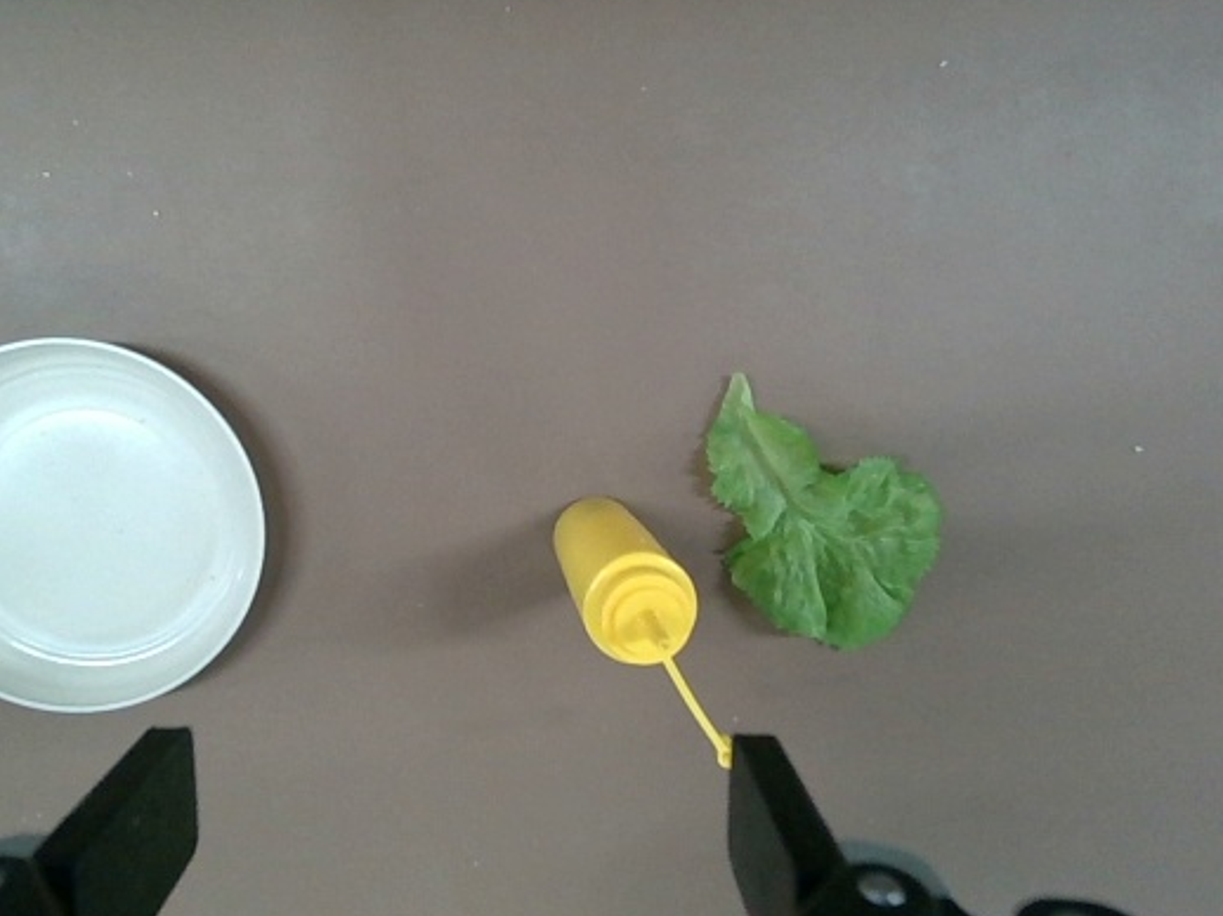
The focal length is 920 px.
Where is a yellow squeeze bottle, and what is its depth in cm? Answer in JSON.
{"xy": [631, 593], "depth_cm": 36.8}
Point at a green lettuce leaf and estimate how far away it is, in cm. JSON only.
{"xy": [832, 560], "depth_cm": 51.1}
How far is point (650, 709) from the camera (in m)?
0.528
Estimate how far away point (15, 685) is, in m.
0.484
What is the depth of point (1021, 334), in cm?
51.4
